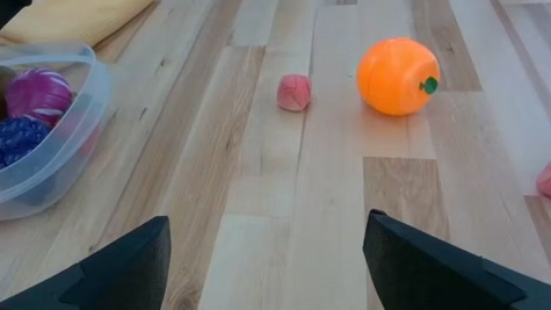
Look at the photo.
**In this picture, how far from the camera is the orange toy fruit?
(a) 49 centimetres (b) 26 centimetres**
b

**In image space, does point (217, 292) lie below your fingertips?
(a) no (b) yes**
b

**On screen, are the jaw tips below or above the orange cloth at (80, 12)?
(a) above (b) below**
b

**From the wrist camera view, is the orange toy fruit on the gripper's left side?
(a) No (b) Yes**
a

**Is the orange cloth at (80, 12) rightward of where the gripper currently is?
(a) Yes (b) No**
b

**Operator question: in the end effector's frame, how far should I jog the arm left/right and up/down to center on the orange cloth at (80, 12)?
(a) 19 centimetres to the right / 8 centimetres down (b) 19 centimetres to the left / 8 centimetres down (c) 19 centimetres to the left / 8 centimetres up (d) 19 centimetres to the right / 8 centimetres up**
c

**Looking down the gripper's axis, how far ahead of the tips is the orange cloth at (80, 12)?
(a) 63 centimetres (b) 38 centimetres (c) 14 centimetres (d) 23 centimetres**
b

